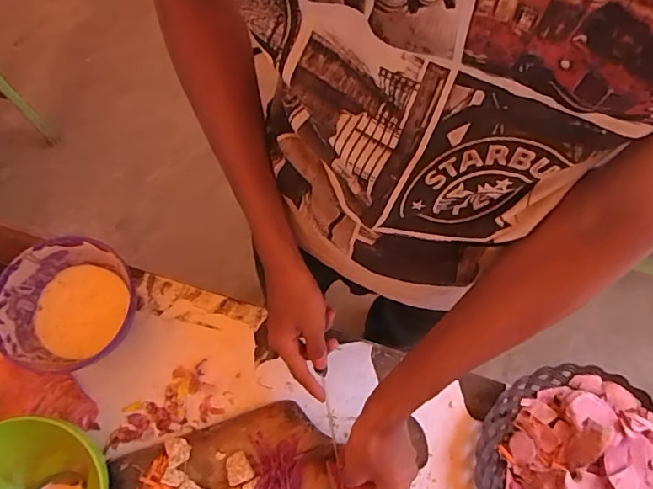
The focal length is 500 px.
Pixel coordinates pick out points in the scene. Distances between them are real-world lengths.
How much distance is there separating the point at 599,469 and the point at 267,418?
1.222 feet

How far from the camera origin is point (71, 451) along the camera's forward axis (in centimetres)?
54.8

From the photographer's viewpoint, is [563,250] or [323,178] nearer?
[563,250]

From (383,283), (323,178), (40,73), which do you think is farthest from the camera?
(40,73)

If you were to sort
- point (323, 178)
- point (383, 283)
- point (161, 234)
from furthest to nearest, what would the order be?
point (161, 234) → point (383, 283) → point (323, 178)

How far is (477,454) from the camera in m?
0.541

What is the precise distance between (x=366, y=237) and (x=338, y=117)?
122 mm

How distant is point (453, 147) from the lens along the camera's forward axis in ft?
0.953

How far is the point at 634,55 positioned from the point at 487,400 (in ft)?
1.546

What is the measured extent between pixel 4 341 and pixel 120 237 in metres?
0.864

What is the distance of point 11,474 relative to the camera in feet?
1.718

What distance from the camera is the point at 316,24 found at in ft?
0.988

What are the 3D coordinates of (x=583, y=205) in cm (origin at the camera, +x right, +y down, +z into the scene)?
(16.5, -2.5, 31.4)

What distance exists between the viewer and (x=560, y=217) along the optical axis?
33.4 cm

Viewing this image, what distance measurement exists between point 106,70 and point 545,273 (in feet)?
5.612

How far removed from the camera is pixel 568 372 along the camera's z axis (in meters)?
0.569

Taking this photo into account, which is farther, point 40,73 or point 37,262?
point 40,73

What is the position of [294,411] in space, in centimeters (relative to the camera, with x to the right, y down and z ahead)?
(-3.6, 19.2, 56.4)

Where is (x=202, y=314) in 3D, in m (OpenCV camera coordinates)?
(-0.152, 0.087, 0.616)

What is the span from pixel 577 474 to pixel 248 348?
1.285ft

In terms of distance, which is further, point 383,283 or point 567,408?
point 567,408

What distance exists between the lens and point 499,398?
0.563m

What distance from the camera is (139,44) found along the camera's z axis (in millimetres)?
1733
